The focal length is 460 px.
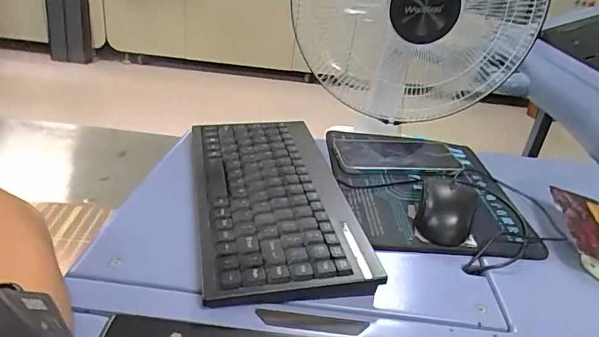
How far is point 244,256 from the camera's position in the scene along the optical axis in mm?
376

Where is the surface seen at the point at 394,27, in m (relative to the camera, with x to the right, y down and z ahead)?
(0.191, -0.283, 0.930)

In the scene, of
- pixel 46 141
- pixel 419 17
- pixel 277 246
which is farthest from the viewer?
pixel 46 141

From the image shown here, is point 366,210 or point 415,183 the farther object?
point 415,183

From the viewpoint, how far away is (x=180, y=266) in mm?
381

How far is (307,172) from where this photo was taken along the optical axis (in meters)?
0.49

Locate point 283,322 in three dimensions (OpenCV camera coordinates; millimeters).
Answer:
(-12, 117, 351)

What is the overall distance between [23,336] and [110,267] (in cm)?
17.0

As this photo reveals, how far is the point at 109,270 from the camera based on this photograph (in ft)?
1.22

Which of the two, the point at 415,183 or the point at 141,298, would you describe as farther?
the point at 415,183

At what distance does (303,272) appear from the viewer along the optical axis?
36.4 centimetres

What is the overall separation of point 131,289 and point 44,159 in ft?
2.92

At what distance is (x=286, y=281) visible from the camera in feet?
1.17

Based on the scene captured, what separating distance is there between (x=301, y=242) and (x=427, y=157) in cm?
26.7

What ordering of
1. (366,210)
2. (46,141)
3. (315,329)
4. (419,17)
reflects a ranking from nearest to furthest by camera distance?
(315,329) < (366,210) < (419,17) < (46,141)

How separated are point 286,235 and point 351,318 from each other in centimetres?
8.7

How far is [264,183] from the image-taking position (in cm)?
46.9

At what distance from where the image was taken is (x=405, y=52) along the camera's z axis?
1012 millimetres

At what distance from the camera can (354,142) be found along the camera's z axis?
60.6cm

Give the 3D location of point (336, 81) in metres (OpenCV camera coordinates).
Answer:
(0.079, -0.184, 0.978)

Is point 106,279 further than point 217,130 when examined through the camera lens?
No

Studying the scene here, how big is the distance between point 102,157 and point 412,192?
30.41 inches

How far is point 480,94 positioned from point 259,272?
858 mm
